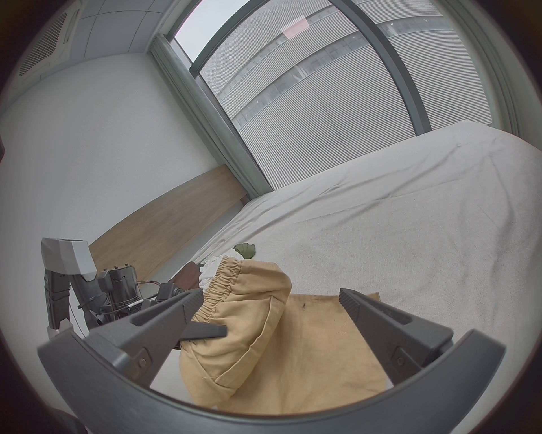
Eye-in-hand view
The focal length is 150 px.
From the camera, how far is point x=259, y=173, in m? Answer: Approximately 1.347 m
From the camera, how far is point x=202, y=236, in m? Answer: Approximately 1.090 m
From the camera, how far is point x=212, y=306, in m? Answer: Approximately 0.147 m
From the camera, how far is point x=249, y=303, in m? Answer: Approximately 0.154 m
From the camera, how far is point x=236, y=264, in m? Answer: Approximately 0.175 m
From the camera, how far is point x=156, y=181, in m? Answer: Approximately 0.934 m
